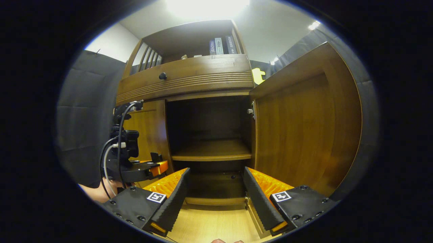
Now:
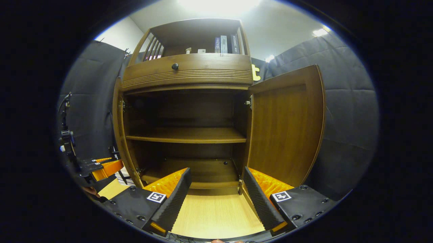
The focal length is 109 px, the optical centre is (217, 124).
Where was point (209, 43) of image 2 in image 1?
[205, 48]
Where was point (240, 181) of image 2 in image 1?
[246, 198]
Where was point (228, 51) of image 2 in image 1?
[224, 53]
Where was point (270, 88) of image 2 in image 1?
[274, 89]
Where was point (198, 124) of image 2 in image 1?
[202, 136]
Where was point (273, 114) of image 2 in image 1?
[281, 124]
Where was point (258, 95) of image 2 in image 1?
[261, 100]
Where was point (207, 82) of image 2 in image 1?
[199, 90]
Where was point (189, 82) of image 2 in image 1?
[179, 91]
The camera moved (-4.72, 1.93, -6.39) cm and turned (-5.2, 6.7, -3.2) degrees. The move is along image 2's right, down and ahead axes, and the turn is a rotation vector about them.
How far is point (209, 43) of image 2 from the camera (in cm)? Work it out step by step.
Match in image 1: (205, 48)
Lens distortion: too large to triangulate
Estimated depth ≈ 62.7 cm
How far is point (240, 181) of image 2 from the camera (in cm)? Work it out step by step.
Match in image 1: (246, 198)
Lens distortion: too large to triangulate
Estimated depth ≈ 50.2 cm
